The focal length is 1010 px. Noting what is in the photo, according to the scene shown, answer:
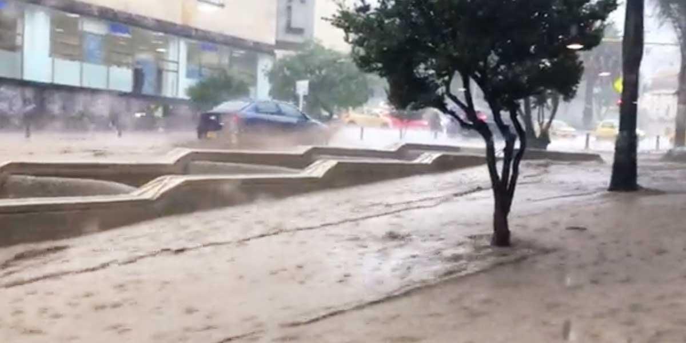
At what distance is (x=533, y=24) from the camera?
9.28 m

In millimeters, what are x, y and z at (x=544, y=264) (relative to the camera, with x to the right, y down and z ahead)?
(1734, 799, 8711)

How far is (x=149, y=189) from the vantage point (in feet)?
42.9

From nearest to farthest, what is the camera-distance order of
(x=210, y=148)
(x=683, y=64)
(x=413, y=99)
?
(x=413, y=99) → (x=210, y=148) → (x=683, y=64)

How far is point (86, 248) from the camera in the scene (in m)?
10.6

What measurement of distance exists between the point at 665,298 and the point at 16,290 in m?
5.34

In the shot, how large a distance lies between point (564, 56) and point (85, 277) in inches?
192

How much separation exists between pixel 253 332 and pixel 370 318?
0.82 metres

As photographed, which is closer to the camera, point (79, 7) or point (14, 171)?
point (14, 171)

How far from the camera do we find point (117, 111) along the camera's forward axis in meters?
33.2

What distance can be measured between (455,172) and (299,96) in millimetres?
15692

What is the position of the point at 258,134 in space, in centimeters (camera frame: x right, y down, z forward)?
(-216, -95, 2573)

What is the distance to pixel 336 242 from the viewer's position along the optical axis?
10.5 m

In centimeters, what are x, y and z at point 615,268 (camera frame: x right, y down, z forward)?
(225, 80, 836)

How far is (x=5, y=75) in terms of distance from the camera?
30.6m

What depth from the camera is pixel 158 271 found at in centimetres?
925

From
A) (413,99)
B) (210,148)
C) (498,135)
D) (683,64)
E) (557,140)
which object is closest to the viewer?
(413,99)

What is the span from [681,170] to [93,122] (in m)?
19.3

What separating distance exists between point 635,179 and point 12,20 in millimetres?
22879

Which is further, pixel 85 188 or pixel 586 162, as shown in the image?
pixel 586 162

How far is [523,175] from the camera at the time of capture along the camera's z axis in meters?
18.1

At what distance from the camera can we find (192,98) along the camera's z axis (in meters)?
33.8
